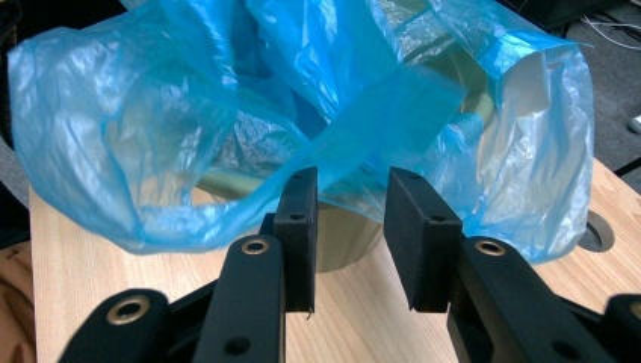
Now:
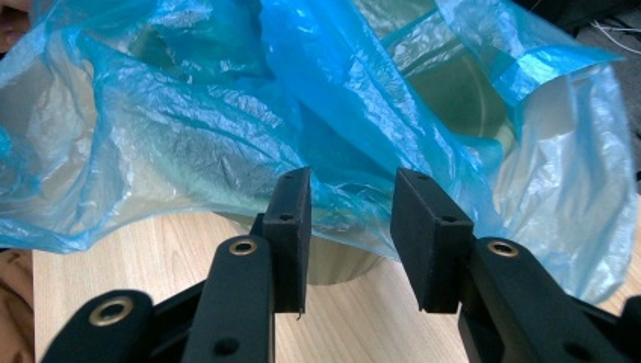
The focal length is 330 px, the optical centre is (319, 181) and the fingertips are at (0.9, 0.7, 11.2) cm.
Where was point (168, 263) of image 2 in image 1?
[165, 255]
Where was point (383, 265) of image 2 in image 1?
[374, 251]
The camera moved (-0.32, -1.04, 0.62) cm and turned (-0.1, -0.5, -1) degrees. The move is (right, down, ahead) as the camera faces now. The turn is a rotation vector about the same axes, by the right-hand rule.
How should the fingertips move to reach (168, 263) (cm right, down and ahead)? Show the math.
Match in image 1: (165, 255)
Lens distortion: small
With the camera's turn undone = (165, 255) rotated by (0.1, 0.5, 1) degrees = (167, 251)
Shift in y = 251 − 263 = -12 px
Pixels from centre = 251 − 181 = 70 px
Depth = (focal length × move down − pixels from centre × move ahead) ÷ shift = (330 × (-1.04) − 70 × 0.62) ÷ (-12) = (-343.2 − 43.4) ÷ (-12) = -386.6 ÷ (-12) = 32.2 cm
Right of the camera ≈ -14.9 cm
Down from the camera ≈ 8.2 cm
From the fingertips = (right, down, depth) − fingertips = (-14.9, 8.2, 32.2) − (0.9, 0.7, 11.2) = (-15.8, 7.5, 21.0) cm
Between the fingers? no
